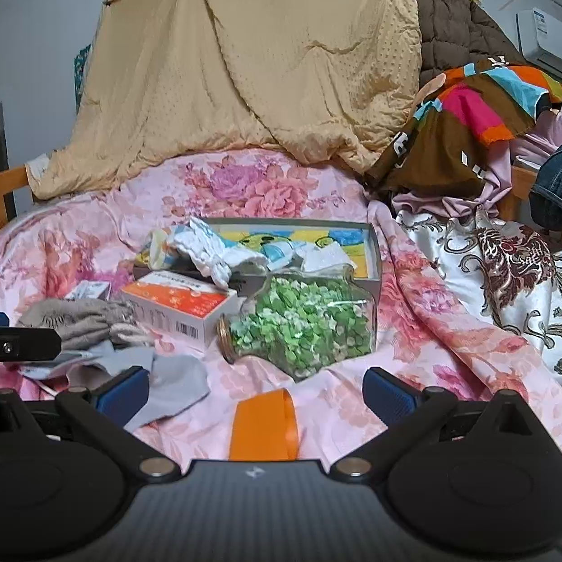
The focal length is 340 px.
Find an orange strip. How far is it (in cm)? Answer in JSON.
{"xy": [265, 422], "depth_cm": 21.1}
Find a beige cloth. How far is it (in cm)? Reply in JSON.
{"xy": [80, 320], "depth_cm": 28.5}
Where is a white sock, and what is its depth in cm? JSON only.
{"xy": [207, 255], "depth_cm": 39.3}
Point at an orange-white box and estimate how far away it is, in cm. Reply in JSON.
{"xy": [180, 309], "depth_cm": 35.3}
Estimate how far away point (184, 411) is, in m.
0.28
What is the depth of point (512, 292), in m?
0.31
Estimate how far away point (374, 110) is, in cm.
72.6
